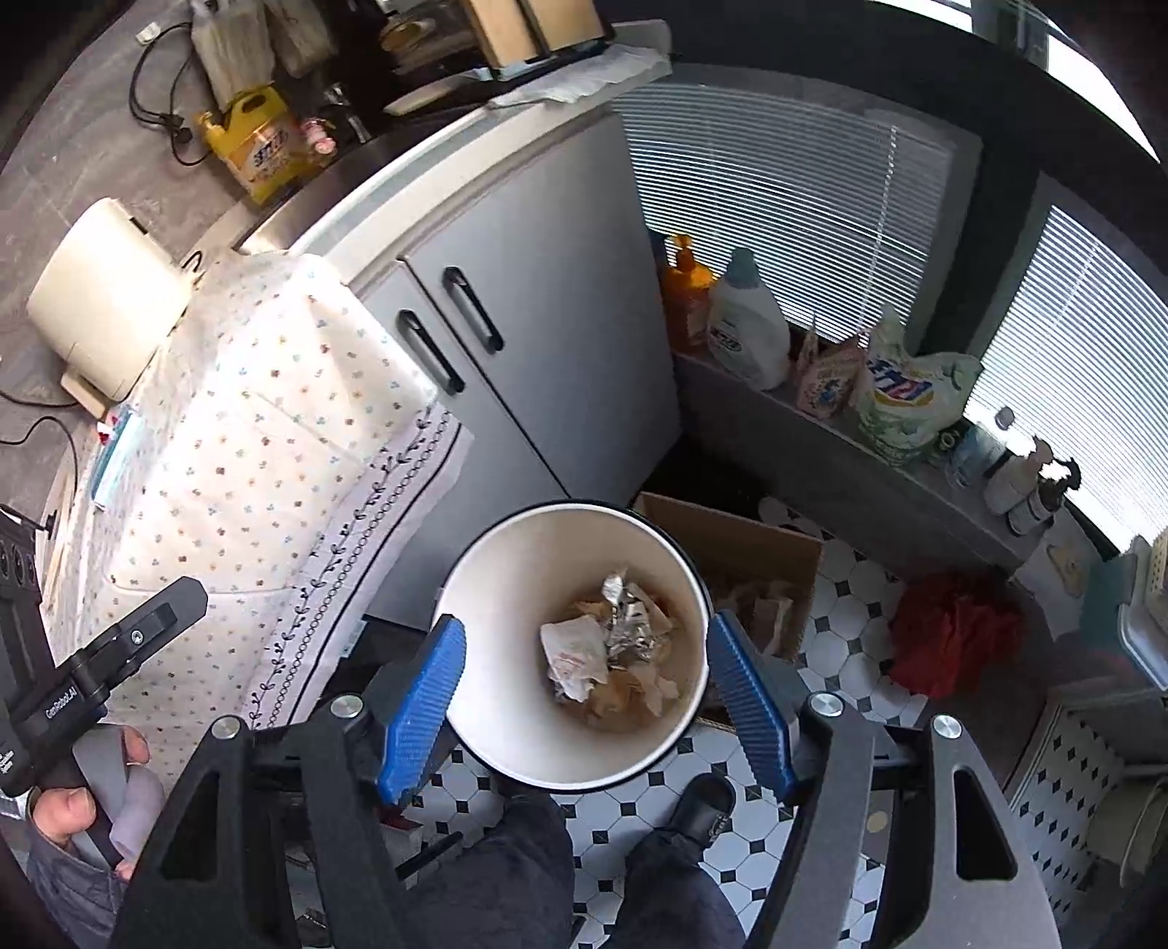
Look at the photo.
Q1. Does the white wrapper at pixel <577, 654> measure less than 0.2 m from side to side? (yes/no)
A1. Yes

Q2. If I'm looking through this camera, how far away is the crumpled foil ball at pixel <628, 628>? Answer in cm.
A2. 52.2 cm

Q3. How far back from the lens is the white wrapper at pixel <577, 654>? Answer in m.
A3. 0.513 m

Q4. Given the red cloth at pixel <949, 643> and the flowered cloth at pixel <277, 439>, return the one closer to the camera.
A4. The flowered cloth

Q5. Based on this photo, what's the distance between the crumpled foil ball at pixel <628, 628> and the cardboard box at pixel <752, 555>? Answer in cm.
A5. 27.3 cm

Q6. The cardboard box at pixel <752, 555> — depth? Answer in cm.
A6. 67.7 cm

